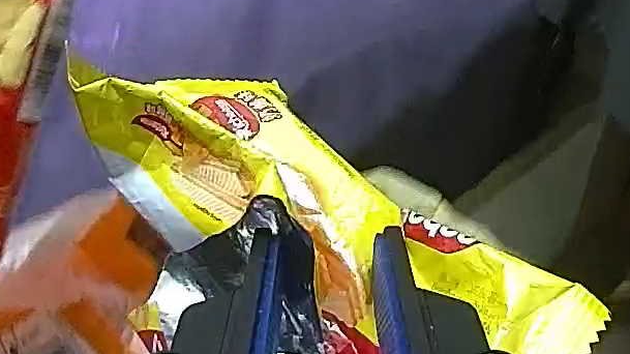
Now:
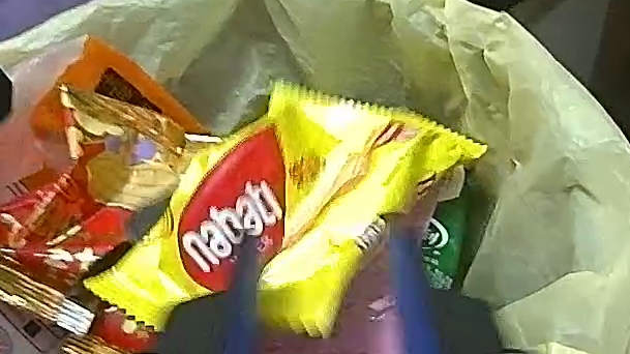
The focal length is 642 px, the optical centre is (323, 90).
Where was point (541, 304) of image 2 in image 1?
out of view
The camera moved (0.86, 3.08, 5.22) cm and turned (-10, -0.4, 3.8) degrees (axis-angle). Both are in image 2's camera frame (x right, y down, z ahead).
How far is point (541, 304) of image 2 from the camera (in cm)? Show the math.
Match in image 1: out of view, so can't triangulate
Depth by eye ≈ 12.5 cm
